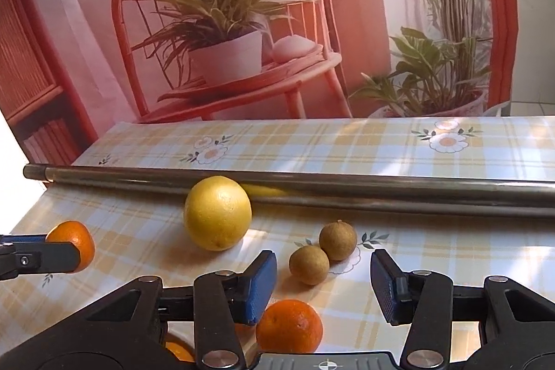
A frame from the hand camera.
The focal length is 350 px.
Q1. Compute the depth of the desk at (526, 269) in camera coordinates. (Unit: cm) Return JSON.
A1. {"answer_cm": 20.0}

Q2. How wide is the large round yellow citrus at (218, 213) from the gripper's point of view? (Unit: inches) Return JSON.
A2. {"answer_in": 2.1}

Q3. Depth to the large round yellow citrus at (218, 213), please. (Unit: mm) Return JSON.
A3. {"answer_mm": 248}

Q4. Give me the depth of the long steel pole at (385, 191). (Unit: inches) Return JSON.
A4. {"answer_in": 10.1}

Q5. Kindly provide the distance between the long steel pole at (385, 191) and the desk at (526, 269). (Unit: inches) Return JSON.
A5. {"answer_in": 4.7}

